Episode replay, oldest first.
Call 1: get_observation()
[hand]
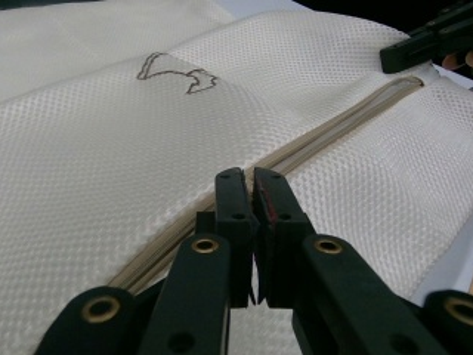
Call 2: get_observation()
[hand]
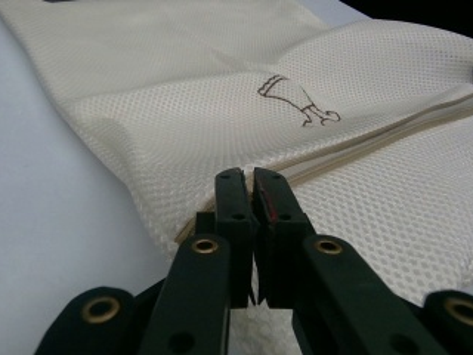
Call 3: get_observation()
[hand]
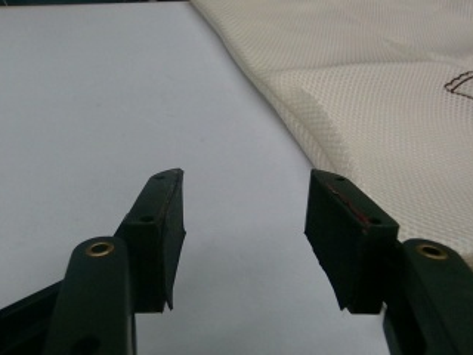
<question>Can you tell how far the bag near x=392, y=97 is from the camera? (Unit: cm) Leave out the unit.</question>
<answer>26.6</answer>
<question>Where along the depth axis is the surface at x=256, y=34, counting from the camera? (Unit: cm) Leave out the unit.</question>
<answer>31.6</answer>
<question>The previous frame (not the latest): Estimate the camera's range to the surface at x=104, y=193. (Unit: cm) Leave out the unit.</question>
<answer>20.7</answer>
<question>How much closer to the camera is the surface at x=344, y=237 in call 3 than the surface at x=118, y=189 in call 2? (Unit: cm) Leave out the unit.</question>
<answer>12.9</answer>
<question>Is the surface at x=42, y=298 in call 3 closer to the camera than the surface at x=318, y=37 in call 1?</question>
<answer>yes</answer>
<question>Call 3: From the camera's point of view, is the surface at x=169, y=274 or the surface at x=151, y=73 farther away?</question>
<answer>surface at x=151, y=73</answer>
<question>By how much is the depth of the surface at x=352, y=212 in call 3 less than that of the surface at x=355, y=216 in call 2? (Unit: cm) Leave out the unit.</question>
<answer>10.3</answer>
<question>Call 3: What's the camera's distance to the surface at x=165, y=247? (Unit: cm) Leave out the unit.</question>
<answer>7.6</answer>
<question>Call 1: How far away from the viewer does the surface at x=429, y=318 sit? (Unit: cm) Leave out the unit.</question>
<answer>6.1</answer>
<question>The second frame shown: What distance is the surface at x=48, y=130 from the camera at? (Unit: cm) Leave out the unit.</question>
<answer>23.0</answer>
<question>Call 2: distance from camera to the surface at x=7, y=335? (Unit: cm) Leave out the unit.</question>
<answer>14.3</answer>
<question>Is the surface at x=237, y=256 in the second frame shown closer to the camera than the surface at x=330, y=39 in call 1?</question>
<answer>yes</answer>
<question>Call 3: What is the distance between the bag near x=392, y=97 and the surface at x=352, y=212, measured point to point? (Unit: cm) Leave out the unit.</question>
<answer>22.2</answer>
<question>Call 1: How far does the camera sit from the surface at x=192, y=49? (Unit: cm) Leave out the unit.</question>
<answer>29.4</answer>
